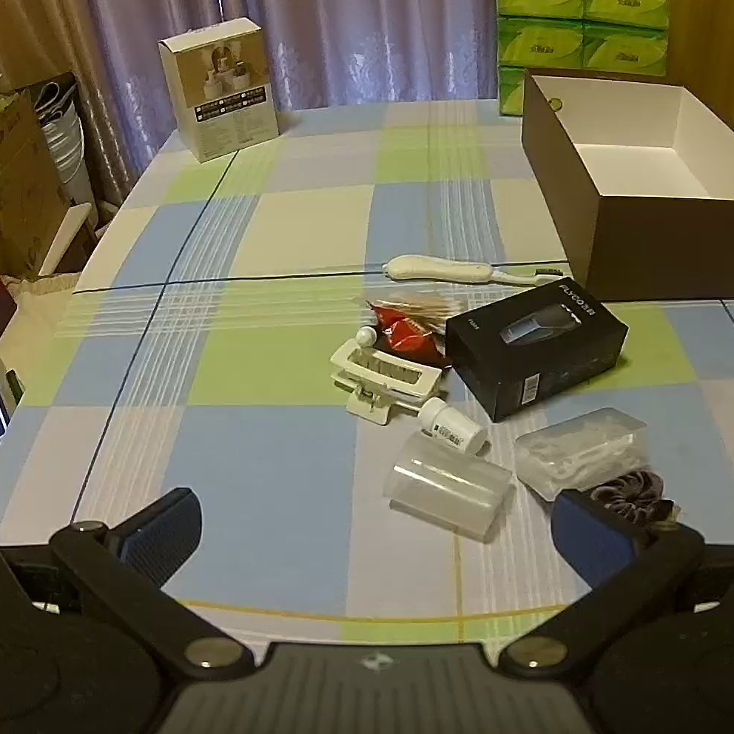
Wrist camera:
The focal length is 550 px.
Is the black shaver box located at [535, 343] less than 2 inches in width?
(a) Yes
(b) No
(b) No
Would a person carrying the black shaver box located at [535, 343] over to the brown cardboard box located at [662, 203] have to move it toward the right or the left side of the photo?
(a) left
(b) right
(b) right
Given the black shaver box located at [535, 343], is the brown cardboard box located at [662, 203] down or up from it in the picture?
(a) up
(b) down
(a) up
